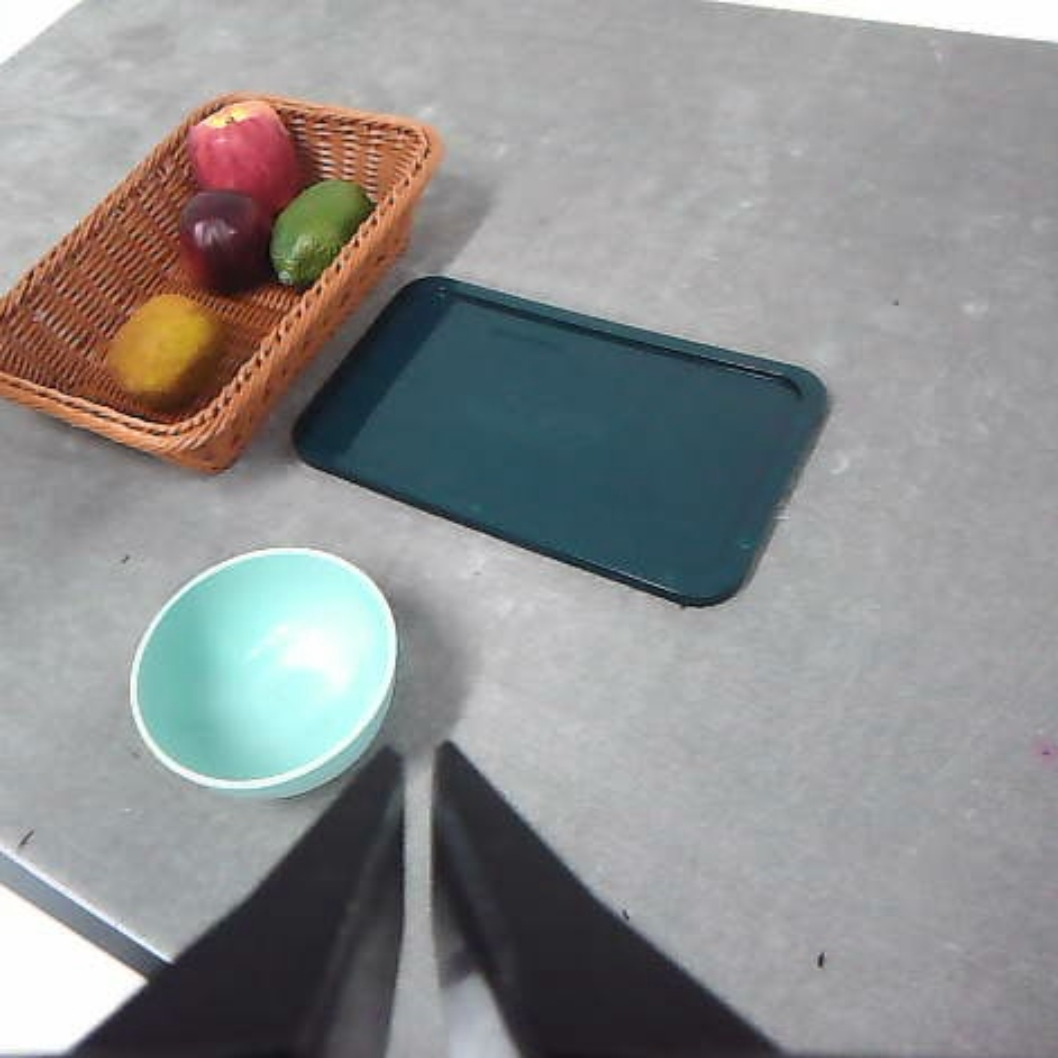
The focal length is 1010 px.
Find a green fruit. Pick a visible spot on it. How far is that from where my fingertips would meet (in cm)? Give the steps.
Where the fingertips would meet: pixel (421, 779), depth ≈ 12.3 cm
Green fruit: pixel (317, 227), depth ≈ 61.2 cm
Forward = object depth - fingertip depth = 61.2 - 12.3 = 48.9 cm
Right of the fingertips ≈ -5.9 cm
Down from the fingertips ≈ -21.6 cm
Straight-line distance = √(forward² + right² + down²) = √(48.9² + (-5.9)² + (-21.6)²) = 53.8 cm
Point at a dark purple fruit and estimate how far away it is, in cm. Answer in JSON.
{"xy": [223, 234], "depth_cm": 62.0}
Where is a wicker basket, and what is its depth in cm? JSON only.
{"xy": [59, 360], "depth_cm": 63.8}
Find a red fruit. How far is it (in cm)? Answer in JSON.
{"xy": [250, 149], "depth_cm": 64.5}
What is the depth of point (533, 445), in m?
0.56
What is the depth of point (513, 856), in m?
0.09
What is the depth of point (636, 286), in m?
0.62
